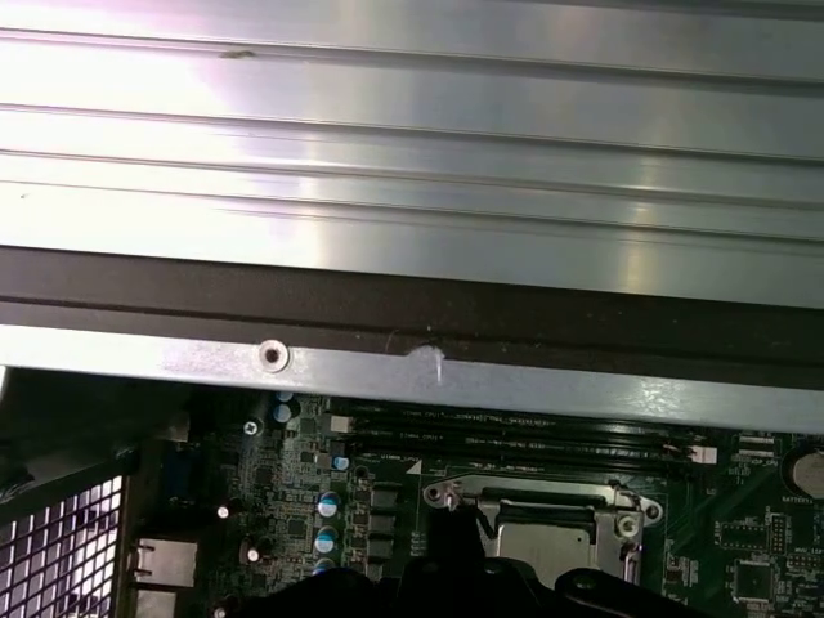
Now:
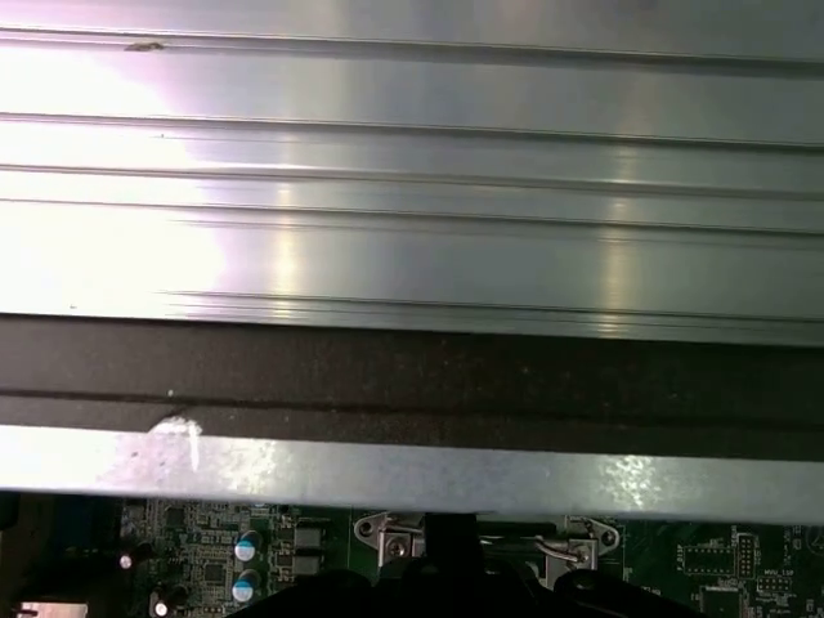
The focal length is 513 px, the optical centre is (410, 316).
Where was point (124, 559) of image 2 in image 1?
[221, 509]
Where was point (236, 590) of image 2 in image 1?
[318, 542]
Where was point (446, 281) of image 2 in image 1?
[506, 274]
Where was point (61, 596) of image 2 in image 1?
[173, 536]
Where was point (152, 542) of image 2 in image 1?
[242, 498]
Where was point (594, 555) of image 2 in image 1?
[639, 526]
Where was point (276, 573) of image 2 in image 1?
[351, 530]
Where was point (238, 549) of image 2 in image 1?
[322, 506]
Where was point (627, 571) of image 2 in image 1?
[669, 542]
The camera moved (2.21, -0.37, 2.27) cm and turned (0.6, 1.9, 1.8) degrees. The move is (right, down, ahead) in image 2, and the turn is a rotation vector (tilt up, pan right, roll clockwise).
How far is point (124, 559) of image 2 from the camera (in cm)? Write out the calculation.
Match in image 1: (221, 509)
Lens distortion: small
Corrected for the turn = (221, 509) rotated by (-0.6, -1.9, -1.8) degrees = (207, 524)
Disparity in x = 207 - 124 = 83 px
Pixels from centre = 207 - 410 = -203 px
Depth = (focal length · move right - pixels from centre · move ahead) / disparity = (513 · 2.21 - (-203) · 2.27) / 83 = (1133.73 - (-460.81)) / 83 = 1594.54 / 83 = 19.2 cm
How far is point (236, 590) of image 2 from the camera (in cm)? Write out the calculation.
Match in image 1: (318, 542)
Lens distortion: small
Corrected for the turn = (318, 542) rotated by (-0.6, -1.9, -1.8) degrees = (307, 553)
Disparity in x = 307 - 236 = 71 px
Pixels from centre = 307 - 410 = -103 px
Depth = (focal length · move right - pixels from centre · move ahead) / disparity = (513 · 2.21 - (-103) · 2.27) / 71 = (1133.73 - (-233.81)) / 71 = 1367.54 / 71 = 19.3 cm
